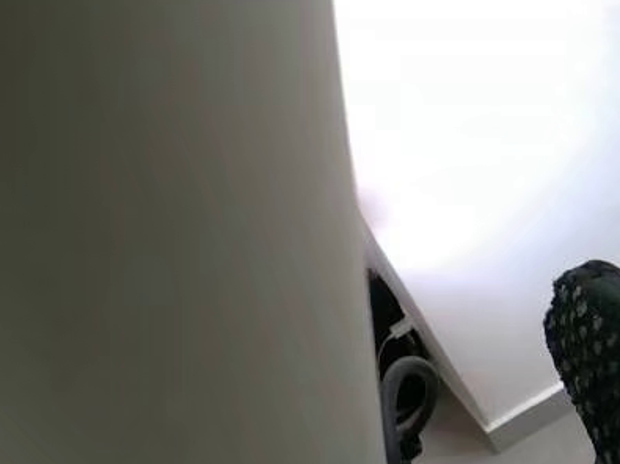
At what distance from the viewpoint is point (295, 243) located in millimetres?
56

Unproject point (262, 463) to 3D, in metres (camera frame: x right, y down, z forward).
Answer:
(-0.005, 0.023, 0.061)

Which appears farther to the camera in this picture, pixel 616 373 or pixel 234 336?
pixel 616 373

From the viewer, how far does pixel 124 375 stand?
0.048m

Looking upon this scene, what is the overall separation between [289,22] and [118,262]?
0.81 inches

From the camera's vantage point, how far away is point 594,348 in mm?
84

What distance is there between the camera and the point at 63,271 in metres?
0.043

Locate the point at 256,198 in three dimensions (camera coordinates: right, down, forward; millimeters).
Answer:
(-4, -2, 49)

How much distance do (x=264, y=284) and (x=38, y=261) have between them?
0.060 feet

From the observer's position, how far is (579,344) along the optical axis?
8.7 cm

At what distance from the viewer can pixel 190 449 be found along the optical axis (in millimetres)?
54

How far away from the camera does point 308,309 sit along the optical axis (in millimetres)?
60

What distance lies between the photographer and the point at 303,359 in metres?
0.063

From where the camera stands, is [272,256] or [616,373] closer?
[272,256]

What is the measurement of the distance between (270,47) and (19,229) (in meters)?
0.021

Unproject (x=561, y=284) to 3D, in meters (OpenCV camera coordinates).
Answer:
(0.037, 0.008, 0.095)

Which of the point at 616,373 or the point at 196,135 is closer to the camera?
the point at 196,135

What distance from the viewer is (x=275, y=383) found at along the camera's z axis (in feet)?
0.197
